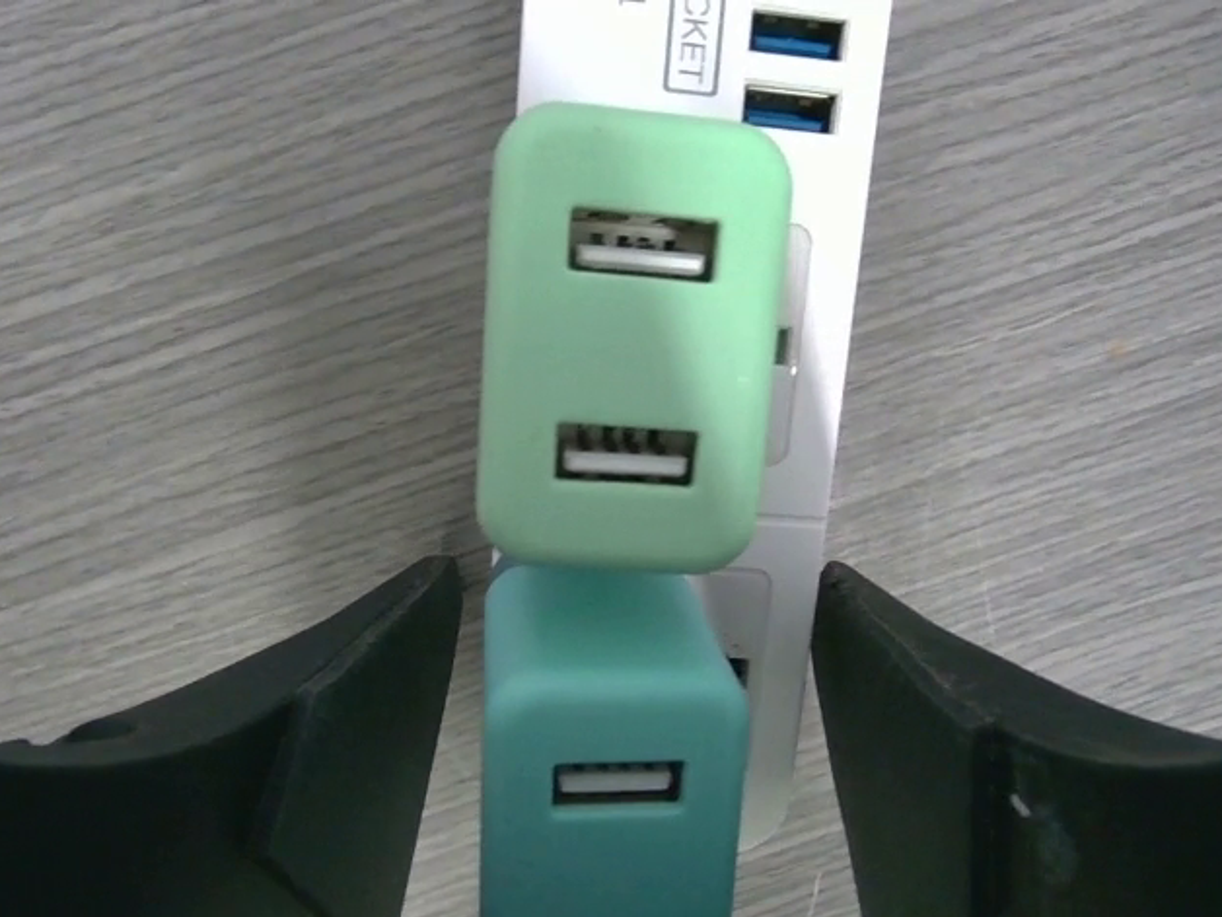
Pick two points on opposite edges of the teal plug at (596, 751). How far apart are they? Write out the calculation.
True size ≈ 2.5 cm
Opposite edges: (485, 749), (746, 754)
Size in pixels = √((746 - 485)² + (754 - 749)²) = 261 px
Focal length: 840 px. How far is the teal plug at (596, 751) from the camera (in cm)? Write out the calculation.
Depth = focal length · true size / size in pixels = 840 · 2.5 / 261 = 8.0 cm
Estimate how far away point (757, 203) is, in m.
0.08
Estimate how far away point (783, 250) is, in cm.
8.3
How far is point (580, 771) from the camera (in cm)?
8.2
